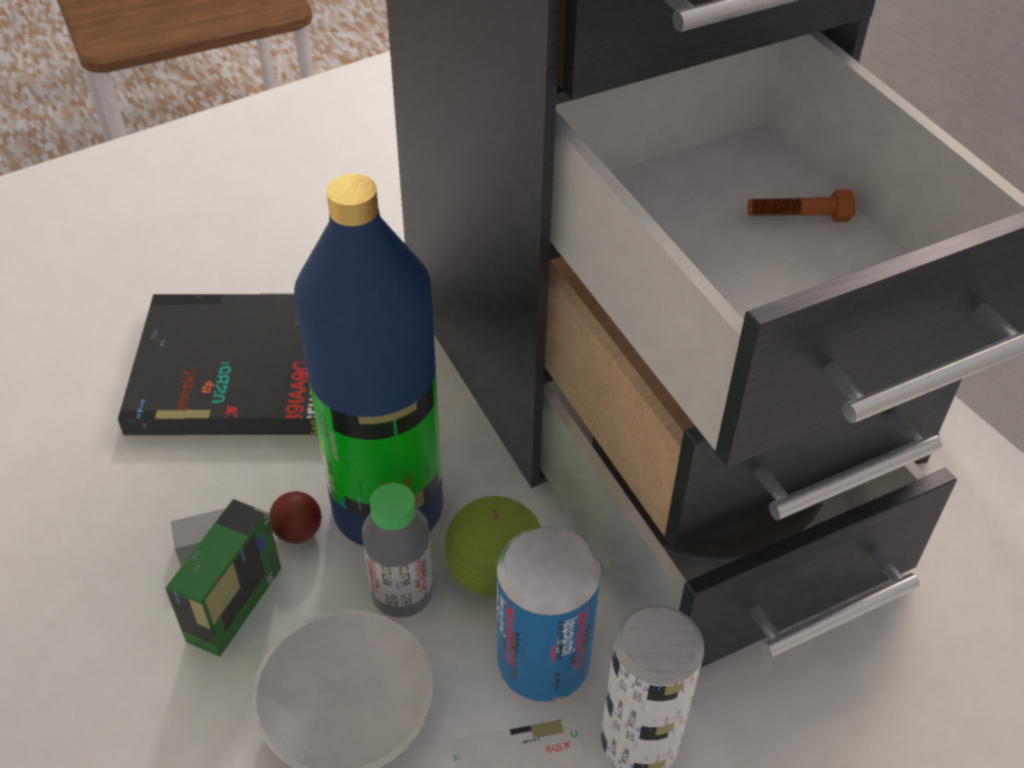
[request] is the ball at [295, 517] further away than 140 cm from cam
[reply] no
[request] Give me the depth of the bolt at [807, 206]. Use centimetres.
[reply] 76.3
[request] Tell me the distance from the viewpoint to pixel [707, 618]. Use centimetres.
[reply] 76.2
[request] How much distance separates the camera from the bowl at [342, 691] in centimetres?
[reply] 80.6
[request] How much distance separates the camera from the box at [224, 577] in centimetres?
[reply] 79.4
[request] pixel [693, 339] further from lens than pixel [715, 133]
[reply] no
[request] Work out how far pixel [402, 417] is from the camera's viewpoint. Use centimetres.
[reply] 78.7
